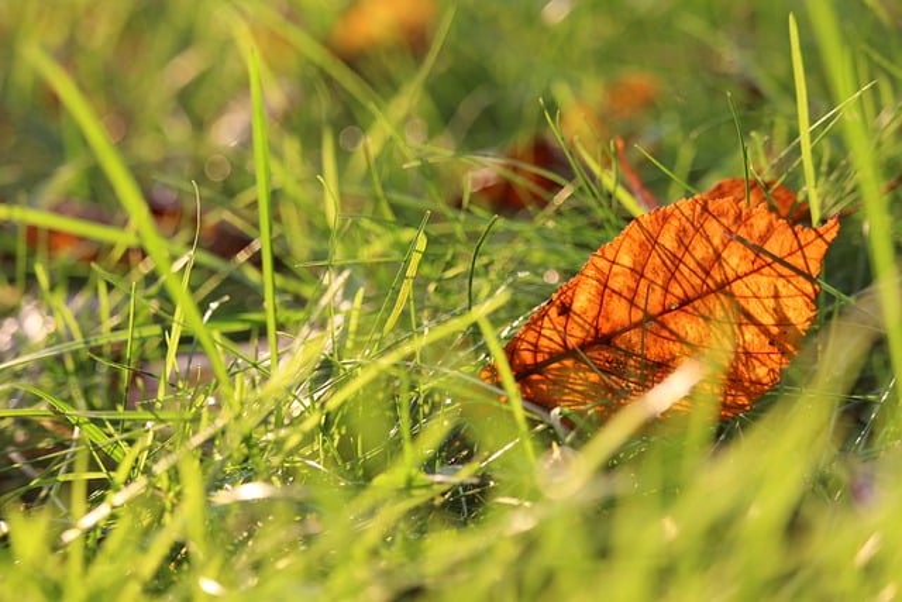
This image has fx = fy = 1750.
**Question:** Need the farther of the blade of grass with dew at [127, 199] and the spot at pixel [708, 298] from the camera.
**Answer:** The spot at pixel [708, 298].

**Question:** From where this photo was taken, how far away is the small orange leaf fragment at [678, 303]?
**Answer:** 0.369 m.

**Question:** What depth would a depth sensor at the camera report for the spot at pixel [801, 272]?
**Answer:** 0.355 m.

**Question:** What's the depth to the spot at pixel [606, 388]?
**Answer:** 0.371 m.

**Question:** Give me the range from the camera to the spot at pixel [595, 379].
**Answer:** 0.373 m.

